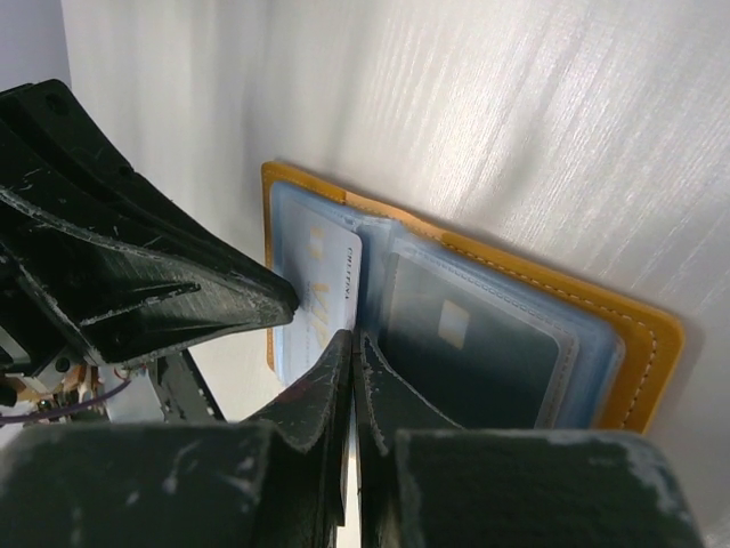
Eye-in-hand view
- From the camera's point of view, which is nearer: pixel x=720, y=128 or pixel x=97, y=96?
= pixel x=720, y=128
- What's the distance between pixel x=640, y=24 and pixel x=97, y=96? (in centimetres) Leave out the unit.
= 49.5
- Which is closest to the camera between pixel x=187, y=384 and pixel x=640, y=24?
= pixel x=640, y=24
